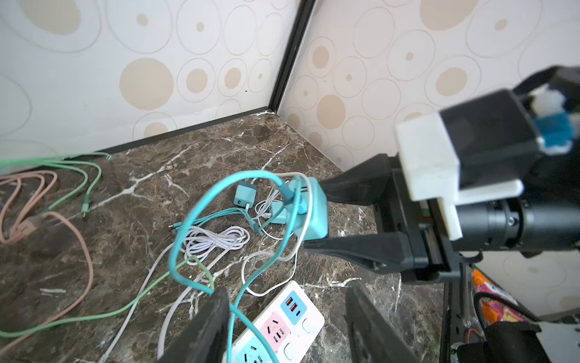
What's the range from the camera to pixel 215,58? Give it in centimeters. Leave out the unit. 50.1
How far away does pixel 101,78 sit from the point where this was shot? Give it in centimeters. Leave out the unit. 35.8
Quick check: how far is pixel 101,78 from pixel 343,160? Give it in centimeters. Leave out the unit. 65.2
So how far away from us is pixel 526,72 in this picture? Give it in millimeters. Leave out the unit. 407
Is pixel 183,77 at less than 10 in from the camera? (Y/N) N
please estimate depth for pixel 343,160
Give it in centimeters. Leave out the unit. 72.6
